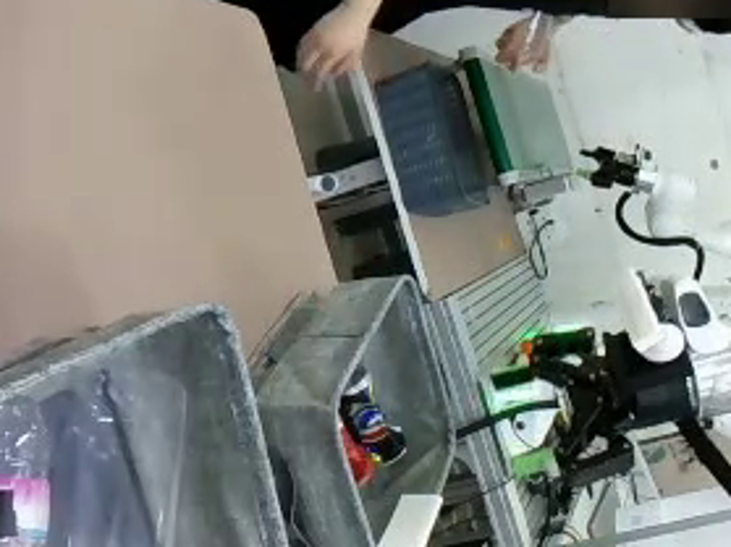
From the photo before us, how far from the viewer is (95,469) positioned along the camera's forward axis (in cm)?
63.1

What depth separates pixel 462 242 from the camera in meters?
2.226

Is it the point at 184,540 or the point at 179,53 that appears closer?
the point at 184,540

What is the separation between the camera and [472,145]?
1983 mm

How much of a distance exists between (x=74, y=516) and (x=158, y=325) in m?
0.147

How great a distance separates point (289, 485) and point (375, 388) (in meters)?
0.258

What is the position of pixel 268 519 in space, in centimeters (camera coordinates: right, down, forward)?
(-7.1, 17.6, 66.6)

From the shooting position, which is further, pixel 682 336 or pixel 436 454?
pixel 436 454

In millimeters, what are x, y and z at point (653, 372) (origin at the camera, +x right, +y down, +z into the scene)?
(242, 81, 770)

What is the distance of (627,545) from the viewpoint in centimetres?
195.7

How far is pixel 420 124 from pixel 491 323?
581 millimetres

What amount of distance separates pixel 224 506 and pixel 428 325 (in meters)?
0.402

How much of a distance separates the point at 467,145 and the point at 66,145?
1335 mm

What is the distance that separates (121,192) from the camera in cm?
75.8

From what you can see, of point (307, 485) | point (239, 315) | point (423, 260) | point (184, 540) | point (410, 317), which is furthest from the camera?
point (423, 260)

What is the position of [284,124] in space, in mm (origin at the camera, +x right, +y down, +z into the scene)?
(-94, -173, 1084)

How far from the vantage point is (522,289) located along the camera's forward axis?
2620mm

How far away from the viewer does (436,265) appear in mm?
1998

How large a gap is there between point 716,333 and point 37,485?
549 mm

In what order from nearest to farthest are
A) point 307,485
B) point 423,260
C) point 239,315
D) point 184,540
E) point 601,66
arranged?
1. point 184,540
2. point 307,485
3. point 239,315
4. point 423,260
5. point 601,66

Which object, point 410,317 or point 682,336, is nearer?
point 682,336

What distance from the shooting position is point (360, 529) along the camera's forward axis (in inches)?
30.18

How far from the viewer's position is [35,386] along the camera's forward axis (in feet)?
1.499
